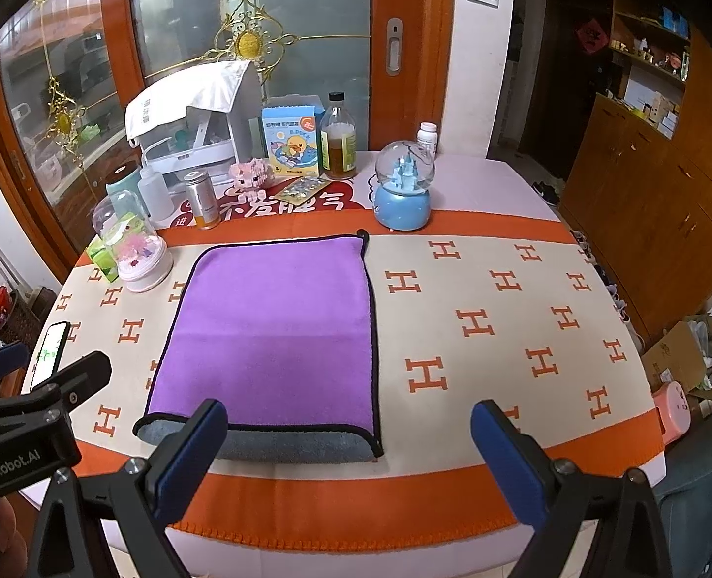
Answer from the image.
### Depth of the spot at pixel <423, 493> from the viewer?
25 centimetres

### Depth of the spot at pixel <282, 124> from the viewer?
56 centimetres

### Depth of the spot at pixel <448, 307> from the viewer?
41 centimetres

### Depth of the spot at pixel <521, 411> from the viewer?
31 centimetres

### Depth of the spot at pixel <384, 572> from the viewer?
19 centimetres

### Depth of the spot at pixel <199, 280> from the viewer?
43 centimetres

